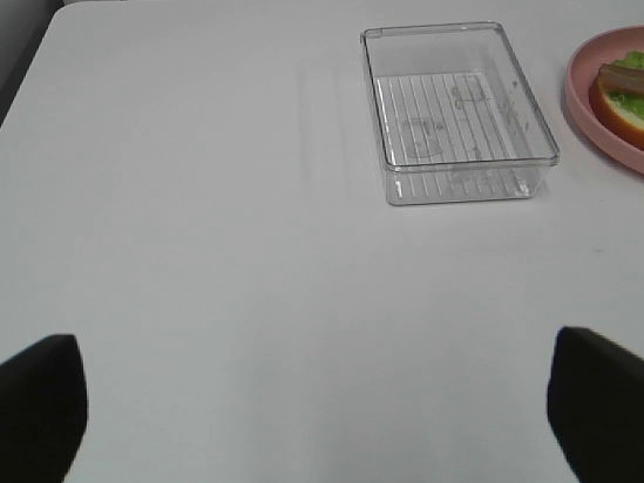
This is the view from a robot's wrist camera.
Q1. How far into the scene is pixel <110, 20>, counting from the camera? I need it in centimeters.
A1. It's roughly 65.5 cm from the lens.

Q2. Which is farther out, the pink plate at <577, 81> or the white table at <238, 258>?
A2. I'd go with the pink plate.

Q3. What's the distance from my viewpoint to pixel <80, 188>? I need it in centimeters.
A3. It's about 49.4 cm away.

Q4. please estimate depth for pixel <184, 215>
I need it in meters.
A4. The depth is 0.474 m.

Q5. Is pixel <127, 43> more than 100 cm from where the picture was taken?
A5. nope

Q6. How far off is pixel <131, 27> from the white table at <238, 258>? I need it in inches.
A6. ~14.0 in

